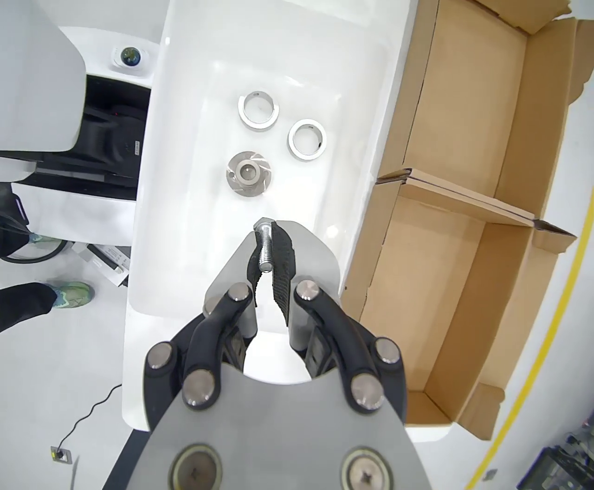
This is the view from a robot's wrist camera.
Operator: Camera-wise, the spot at pixel 409,407 or the flanged hub at 248,174, which is closer?
Robot: the flanged hub at 248,174
Operator: How long would a straight line from the spot at pixel 68,216 to the flanged hub at 248,174 be?
Robot: about 60.4 cm
Operator: Is the spot at pixel 68,216 at a shallower depth than the spot at pixel 409,208? Answer yes or no.
Robot: no
Operator: The spot at pixel 280,125 vs the spot at pixel 410,231: is the first one nearer the camera? Answer yes or no.
Robot: yes
Operator: How far does the spot at pixel 410,231 sit from the spot at pixel 354,248?
Robot: about 9.1 cm
Operator: How far is the spot at pixel 455,210 located from the spot at pixel 409,208?
Robot: about 7.1 cm
Operator: Find the distance between the spot at pixel 409,407 and the spot at pixel 280,125.
Robot: about 45.3 cm
